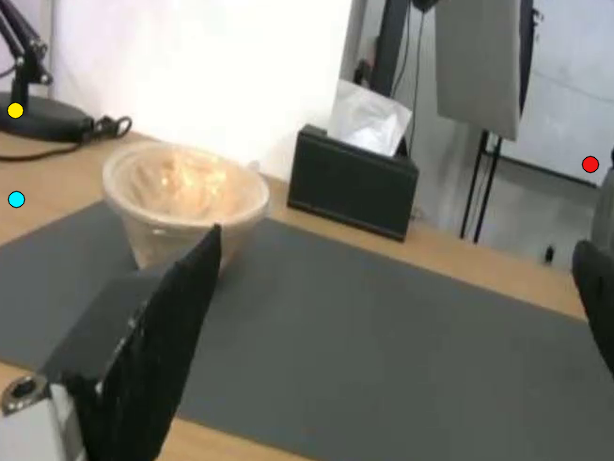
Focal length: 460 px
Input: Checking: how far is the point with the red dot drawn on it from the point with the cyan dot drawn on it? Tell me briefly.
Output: Approximately 278.6 centimetres.
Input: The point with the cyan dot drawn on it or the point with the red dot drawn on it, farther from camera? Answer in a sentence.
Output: Farther: the point with the red dot drawn on it
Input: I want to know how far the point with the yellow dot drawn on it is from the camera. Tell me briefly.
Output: Estimated at 69.9 centimetres.
